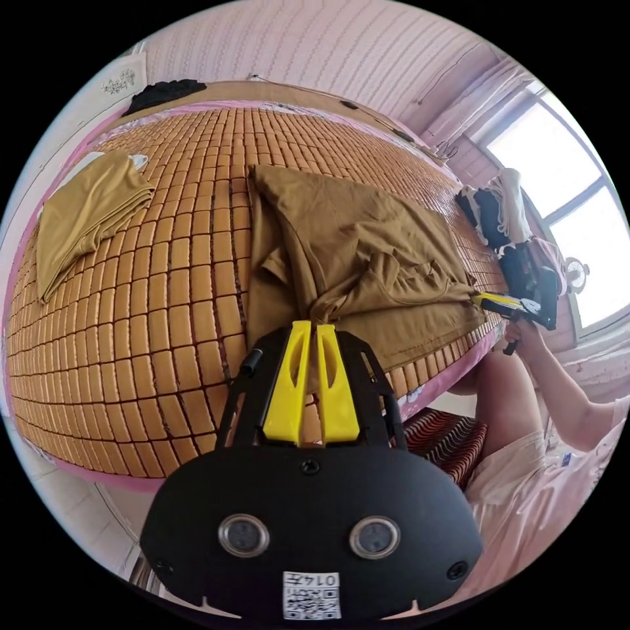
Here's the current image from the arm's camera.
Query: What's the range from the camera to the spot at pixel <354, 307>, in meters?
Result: It's about 0.194 meters away.
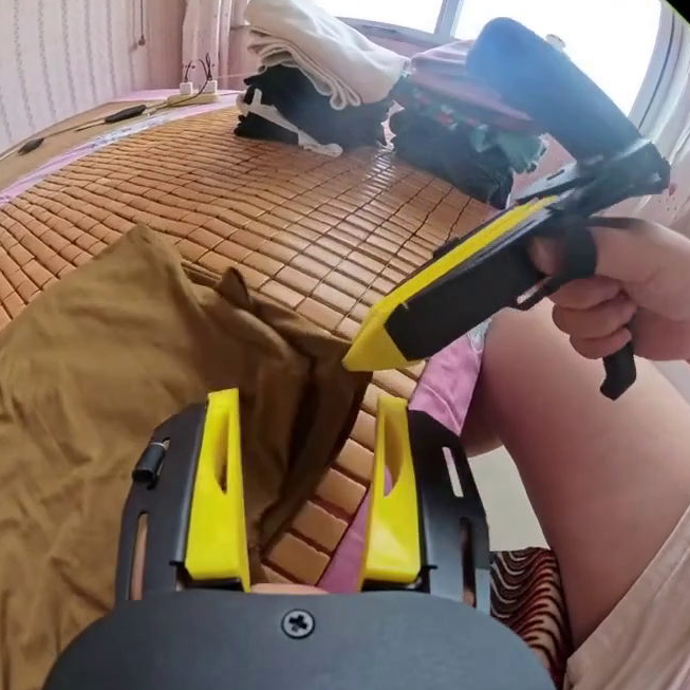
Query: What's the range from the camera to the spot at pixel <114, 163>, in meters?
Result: It's about 0.417 meters away.
